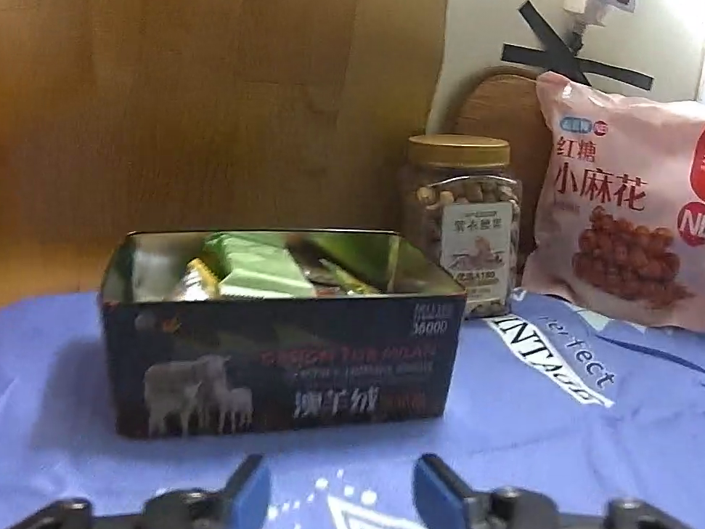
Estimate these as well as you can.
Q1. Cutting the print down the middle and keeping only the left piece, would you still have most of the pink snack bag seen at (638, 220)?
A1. no

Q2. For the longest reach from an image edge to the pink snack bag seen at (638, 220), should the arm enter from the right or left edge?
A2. left

